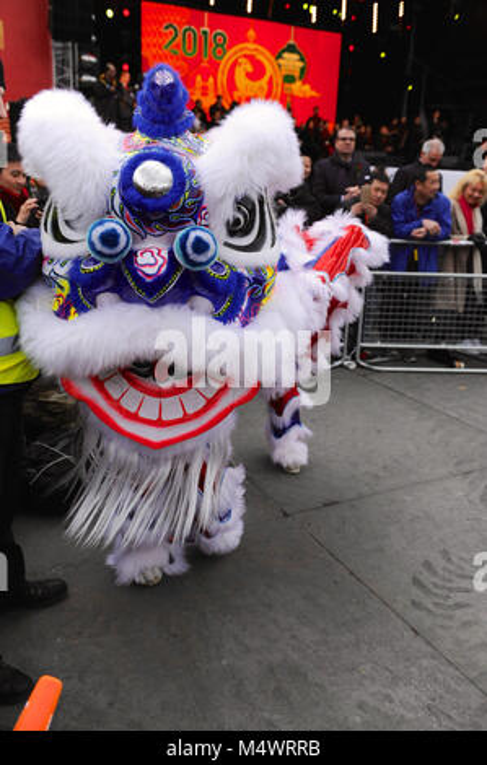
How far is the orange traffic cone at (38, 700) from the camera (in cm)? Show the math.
Endpoints: (56, 677), (28, 731)
Real size: about 9.0 cm
Size in the image = sqrt((56 - 28)^2 + (731 - 677)^2) = 61 px
Focal length: about 610 px
Distance from the camera = focal length * real size / size in the image = 610 * 9.0 / 61 = 90.0 cm
